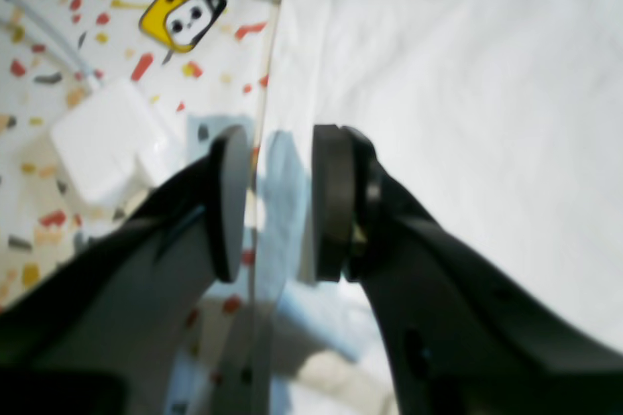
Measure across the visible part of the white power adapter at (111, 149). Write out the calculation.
Physical span ≈ 5.6 cm
Edge pixels: (71, 179), (160, 114)
Apparent span = sqrt((160 - 71)^2 + (179 - 114)^2) = 110 px
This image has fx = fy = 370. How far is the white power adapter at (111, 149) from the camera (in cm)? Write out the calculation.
Depth = focal length * physical span / apparent span = 370 * 5.6 / 110 = 18.8 cm
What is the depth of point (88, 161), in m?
0.187
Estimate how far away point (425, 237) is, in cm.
7.3
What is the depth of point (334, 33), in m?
0.219
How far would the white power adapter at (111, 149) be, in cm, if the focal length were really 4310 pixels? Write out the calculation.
Depth = focal length * physical span / apparent span = 4310 * 5.6 / 110 = 219.4 cm
